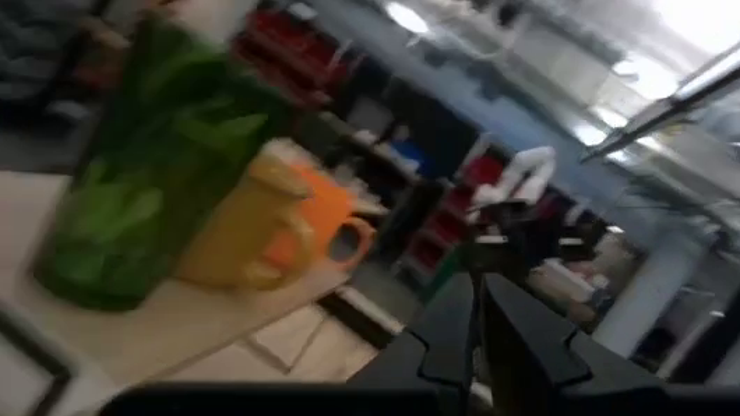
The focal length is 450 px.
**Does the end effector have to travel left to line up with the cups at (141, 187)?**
Yes

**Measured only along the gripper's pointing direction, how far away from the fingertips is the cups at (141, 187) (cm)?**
13.3 cm forward.

